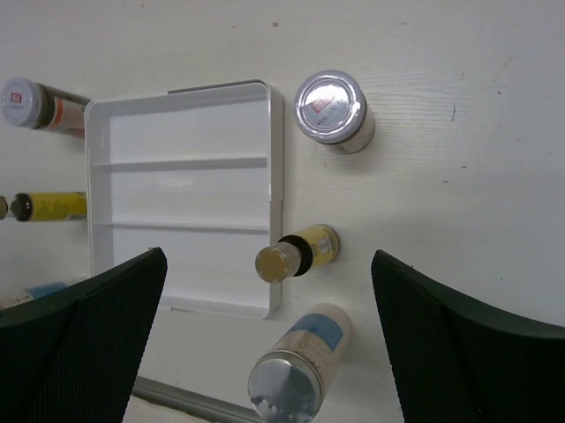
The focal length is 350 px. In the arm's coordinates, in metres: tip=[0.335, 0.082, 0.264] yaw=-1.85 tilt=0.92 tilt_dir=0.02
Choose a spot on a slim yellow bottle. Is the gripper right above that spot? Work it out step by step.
Slim yellow bottle: at (311, 247)
Spot straight below the gripper: (358, 228)
Offset right in the picture ≈ -0.026 m
Offset up in the picture ≈ -0.013 m
Picture right, in the arm's axes = (cos(yaw), sin(yaw)) = (cos(-1.85), sin(-1.85)) = (-0.276, -0.961)
Picture up, in the arm's axes = (-sin(yaw), cos(yaw)) = (0.961, -0.276)
Move = offset right × picture right + offset up × picture up = -0.026 × (-0.276, -0.961) + (-0.013) × (0.961, -0.276) = (-0.005, 0.029) m
Target = tip + move = (0.335, 0.082) + (-0.005, 0.029) = (0.330, 0.111) m
Distance to move = √((-0.005)² + 0.029²) = 0.029 m
Lined up (within 0.02 m)? 0.029 ≥ 0.02, so no
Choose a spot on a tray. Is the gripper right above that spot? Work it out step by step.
Tray: at (185, 162)
Spot straight below the gripper: (358, 228)
Offset right in the picture ≈ -0.223 m
Offset up in the picture ≈ 0.081 m
Picture right, in the arm's axes = (cos(yaw), sin(yaw)) = (cos(-1.85), sin(-1.85)) = (-0.276, -0.961)
Picture up, in the arm's axes = (-sin(yaw), cos(yaw)) = (0.961, -0.276)
Move = offset right × picture right + offset up × picture up = -0.223 × (-0.276, -0.961) + 0.081 × (0.961, -0.276) = (0.139, 0.192) m
Target = tip + move = (0.335, 0.082) + (0.139, 0.192) = (0.474, 0.274) m
Distance to move = √(0.139² + 0.192²) = 0.237 m
Lined up (within 0.02 m)? 0.237 ≥ 0.02, so no
